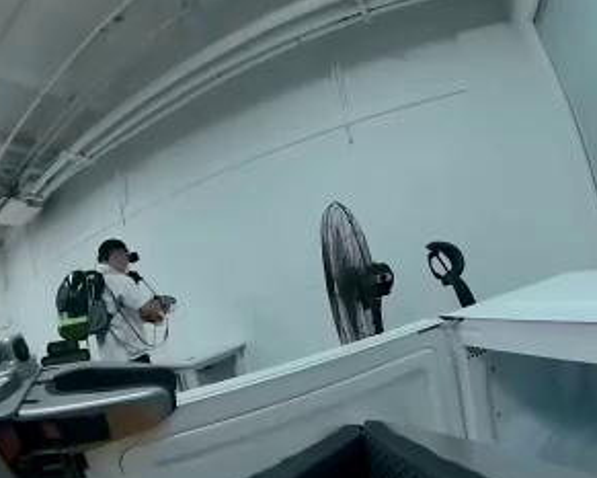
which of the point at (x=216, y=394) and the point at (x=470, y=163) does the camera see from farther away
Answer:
point at (x=470, y=163)
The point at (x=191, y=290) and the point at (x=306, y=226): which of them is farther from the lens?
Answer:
point at (x=191, y=290)
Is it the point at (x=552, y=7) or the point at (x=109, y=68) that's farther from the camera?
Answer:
point at (x=109, y=68)
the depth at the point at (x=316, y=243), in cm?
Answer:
212
